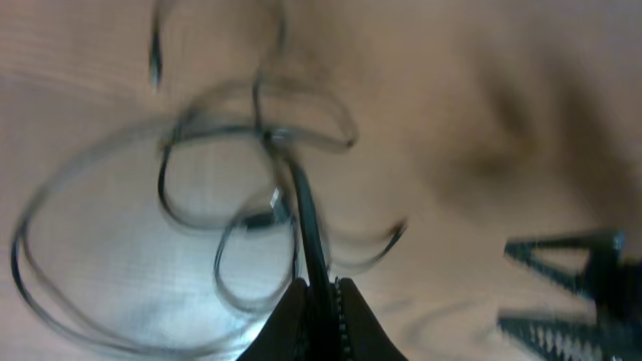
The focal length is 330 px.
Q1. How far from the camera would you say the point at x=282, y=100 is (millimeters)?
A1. That's 356 mm.

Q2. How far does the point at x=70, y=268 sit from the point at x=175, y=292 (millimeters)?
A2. About 98 mm apart.

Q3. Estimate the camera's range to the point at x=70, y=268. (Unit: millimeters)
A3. It's about 309 mm away.

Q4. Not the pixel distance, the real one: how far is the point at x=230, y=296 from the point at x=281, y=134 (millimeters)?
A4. It comes to 180 mm.

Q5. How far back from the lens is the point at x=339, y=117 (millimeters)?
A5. I'd estimate 370 mm.

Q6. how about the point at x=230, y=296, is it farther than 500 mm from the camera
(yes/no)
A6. No.

